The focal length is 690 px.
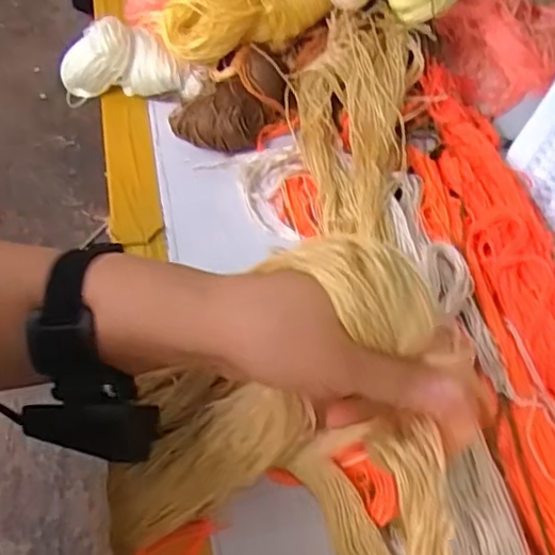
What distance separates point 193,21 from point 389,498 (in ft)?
1.142

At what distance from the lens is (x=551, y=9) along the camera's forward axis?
0.617m

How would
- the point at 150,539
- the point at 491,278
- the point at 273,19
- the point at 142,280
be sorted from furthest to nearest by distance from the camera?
the point at 273,19 → the point at 491,278 → the point at 150,539 → the point at 142,280

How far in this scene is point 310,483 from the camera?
1.240 ft

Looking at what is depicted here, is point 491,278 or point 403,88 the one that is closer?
point 491,278

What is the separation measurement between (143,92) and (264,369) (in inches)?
14.38

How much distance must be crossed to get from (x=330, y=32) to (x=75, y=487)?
79.8cm

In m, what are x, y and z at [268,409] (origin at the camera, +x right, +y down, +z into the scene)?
(-0.005, 0.068, 0.360)

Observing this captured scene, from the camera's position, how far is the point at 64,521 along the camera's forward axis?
3.415 feet

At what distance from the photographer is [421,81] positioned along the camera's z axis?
21.24 inches

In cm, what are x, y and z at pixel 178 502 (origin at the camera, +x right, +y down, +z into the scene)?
(-5.2, 11.7, 36.3)

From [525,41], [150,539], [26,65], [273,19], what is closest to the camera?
[150,539]

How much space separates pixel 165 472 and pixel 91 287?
0.373ft

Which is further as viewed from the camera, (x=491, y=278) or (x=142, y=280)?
(x=491, y=278)

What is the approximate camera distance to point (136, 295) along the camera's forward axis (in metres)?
0.320

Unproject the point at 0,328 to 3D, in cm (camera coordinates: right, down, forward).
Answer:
(-14.0, 2.6, 33.7)

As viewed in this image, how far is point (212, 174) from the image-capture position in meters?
0.534

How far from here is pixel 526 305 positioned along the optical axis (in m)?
0.438

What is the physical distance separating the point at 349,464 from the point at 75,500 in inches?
30.50

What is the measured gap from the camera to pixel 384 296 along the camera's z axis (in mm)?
315

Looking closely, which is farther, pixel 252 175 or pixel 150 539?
pixel 252 175

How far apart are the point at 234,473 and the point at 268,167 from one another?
0.818 feet

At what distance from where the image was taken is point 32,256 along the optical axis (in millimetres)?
347
